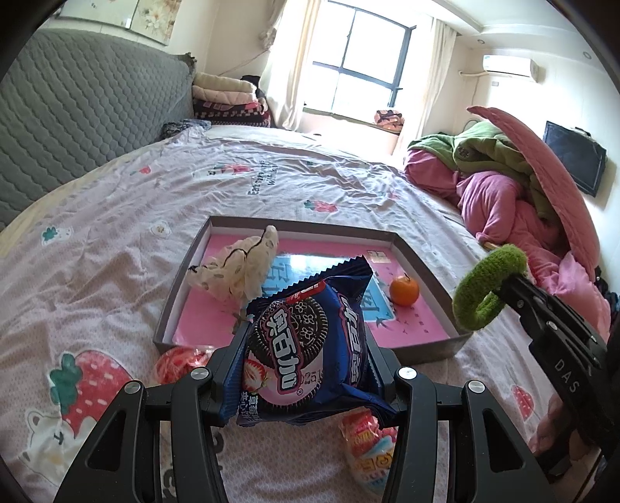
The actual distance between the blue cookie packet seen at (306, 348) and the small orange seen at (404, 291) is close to 0.217 metres.
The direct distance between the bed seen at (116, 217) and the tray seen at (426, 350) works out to 0.477 metres.
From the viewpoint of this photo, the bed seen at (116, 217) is 0.306 metres away.
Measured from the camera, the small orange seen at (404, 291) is 0.264 metres away.
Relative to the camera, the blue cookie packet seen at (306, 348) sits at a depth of 0.080 metres.
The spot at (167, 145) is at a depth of 0.651 metres.
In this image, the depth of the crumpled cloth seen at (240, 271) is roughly 0.217 metres.
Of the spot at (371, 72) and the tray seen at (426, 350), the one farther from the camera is the spot at (371, 72).
